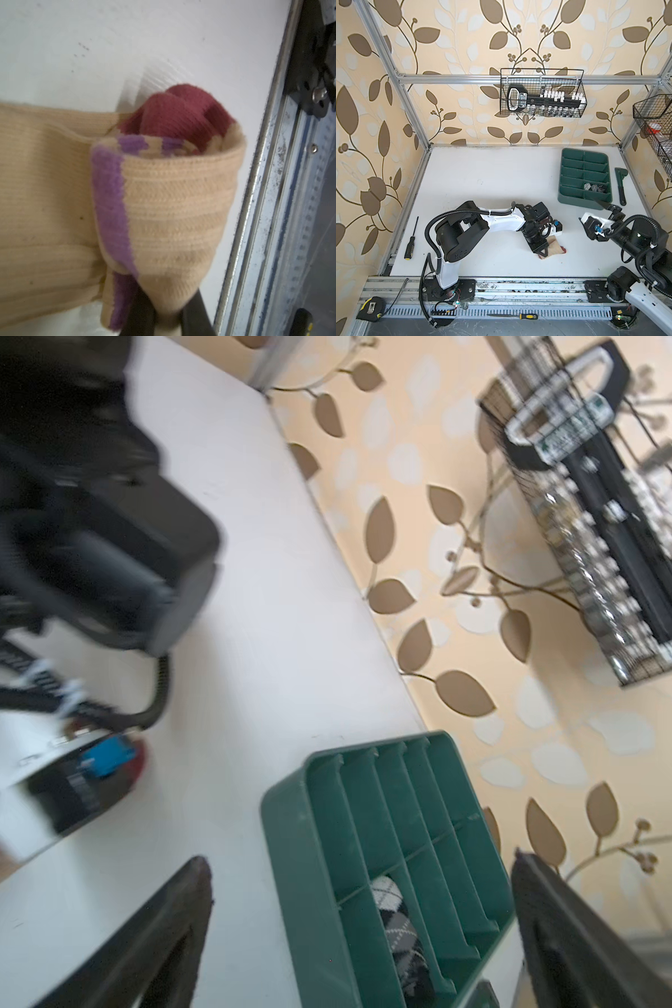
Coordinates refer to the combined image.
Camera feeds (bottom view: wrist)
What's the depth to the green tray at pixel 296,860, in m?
0.330

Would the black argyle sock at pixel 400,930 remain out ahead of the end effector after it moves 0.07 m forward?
Yes.

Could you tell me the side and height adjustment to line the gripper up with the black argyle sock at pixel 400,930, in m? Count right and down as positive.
(+0.036, +0.280)

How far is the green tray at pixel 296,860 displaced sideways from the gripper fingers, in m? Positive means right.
-0.056

